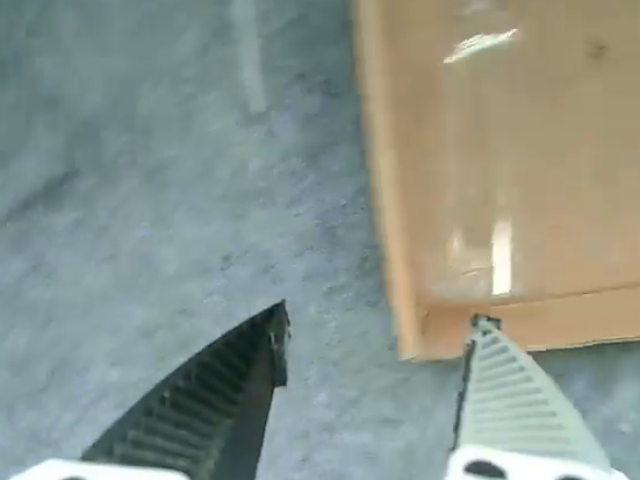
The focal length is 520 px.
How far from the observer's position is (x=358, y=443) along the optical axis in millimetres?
233

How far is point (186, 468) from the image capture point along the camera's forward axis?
80 mm

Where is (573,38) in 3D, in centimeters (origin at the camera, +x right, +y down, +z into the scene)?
(9.1, -7.2, 19.2)

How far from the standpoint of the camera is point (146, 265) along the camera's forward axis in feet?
0.740

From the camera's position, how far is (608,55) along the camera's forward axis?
0.192 m

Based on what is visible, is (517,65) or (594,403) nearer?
(517,65)

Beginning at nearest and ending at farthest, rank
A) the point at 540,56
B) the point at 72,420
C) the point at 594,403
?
the point at 540,56, the point at 594,403, the point at 72,420

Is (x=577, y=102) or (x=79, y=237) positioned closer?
(x=577, y=102)

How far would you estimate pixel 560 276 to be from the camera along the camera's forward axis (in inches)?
8.28

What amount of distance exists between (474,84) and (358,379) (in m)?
0.129

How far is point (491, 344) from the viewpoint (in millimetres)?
114

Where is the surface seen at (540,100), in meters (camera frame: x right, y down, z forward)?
(0.081, -0.051, 0.198)

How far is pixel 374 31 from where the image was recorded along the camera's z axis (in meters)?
0.164

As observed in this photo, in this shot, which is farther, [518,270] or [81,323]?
[81,323]

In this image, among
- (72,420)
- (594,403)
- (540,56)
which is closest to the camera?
(540,56)

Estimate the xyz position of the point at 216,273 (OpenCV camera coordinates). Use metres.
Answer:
(-0.044, 0.014, 0.223)

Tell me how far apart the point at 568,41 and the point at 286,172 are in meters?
0.114

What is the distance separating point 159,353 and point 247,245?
2.59 inches

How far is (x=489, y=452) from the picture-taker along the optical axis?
79 mm

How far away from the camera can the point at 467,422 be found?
9.0 centimetres

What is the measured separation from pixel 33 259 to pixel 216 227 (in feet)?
0.282

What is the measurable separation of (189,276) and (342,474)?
4.43 inches

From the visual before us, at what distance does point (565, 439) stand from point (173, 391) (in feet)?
0.218
